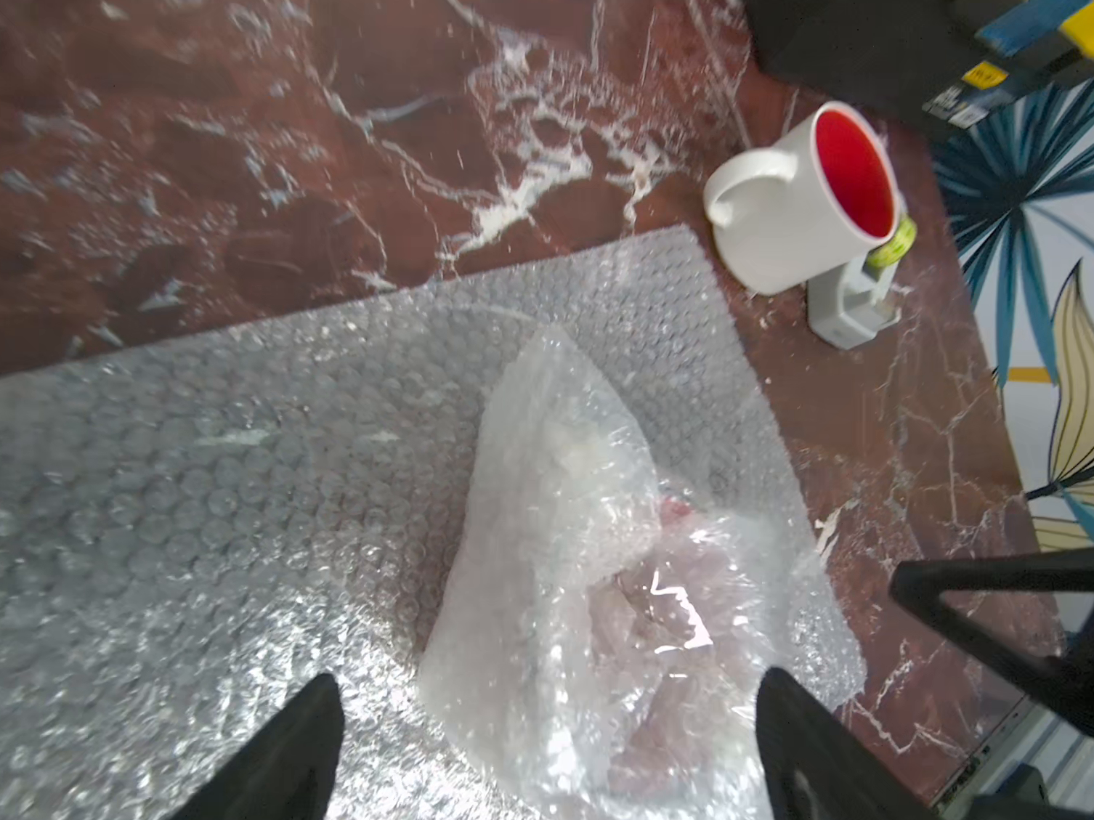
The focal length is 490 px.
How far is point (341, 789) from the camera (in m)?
0.18
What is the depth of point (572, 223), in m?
0.29
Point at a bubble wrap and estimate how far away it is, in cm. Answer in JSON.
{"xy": [150, 532], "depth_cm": 17.0}
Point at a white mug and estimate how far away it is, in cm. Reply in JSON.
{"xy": [799, 199], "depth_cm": 28.5}
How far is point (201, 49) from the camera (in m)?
0.21
